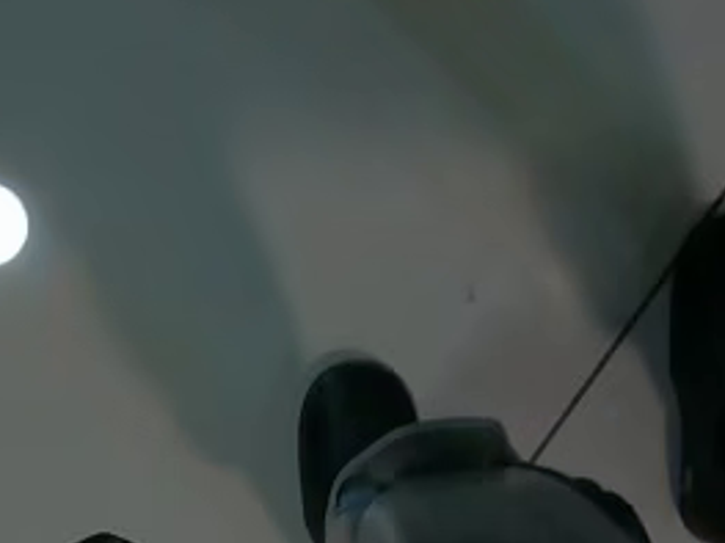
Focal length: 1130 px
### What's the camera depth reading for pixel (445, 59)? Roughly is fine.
616 mm.

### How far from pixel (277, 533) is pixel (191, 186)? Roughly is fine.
194 mm.

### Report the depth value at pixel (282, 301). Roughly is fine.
609 mm.

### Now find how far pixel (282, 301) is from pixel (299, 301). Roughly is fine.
9 mm.

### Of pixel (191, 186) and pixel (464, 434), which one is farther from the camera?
Pixel (191, 186).

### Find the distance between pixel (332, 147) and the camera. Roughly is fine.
615 mm.

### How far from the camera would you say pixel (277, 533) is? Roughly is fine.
610 mm.

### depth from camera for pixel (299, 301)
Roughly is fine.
612 mm.

